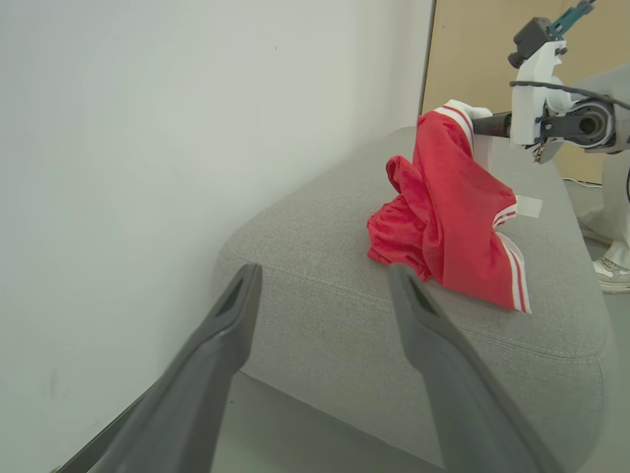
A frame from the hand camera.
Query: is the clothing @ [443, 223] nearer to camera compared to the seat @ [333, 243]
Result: yes
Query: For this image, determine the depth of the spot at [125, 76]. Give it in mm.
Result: about 403 millimetres
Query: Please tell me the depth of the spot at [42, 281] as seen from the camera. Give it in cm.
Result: about 39.1 centimetres
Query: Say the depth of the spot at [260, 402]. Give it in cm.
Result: about 60.2 centimetres
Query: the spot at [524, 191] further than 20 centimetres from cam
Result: yes
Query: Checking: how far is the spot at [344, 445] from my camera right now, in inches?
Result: about 20.9 inches
